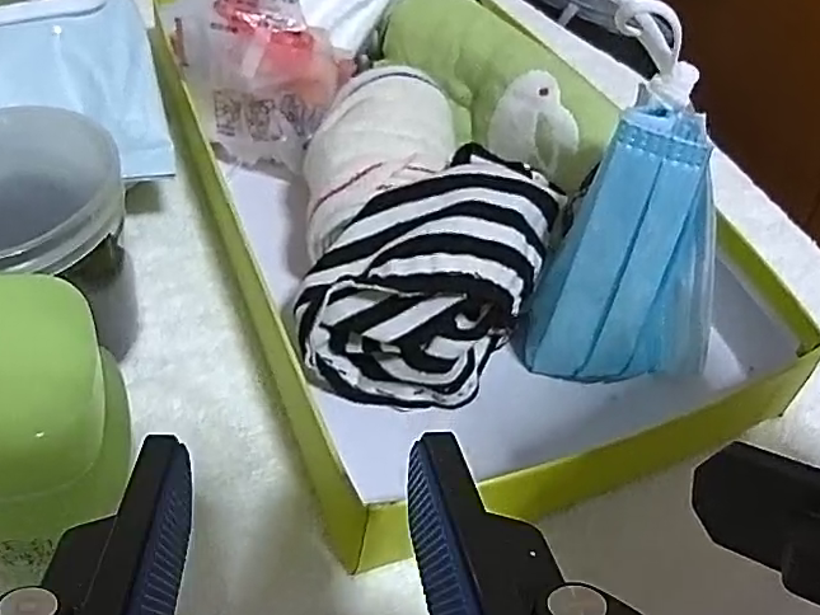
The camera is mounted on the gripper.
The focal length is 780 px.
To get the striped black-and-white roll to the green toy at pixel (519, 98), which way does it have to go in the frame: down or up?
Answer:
Up.
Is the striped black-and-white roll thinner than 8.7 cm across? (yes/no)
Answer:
Yes.
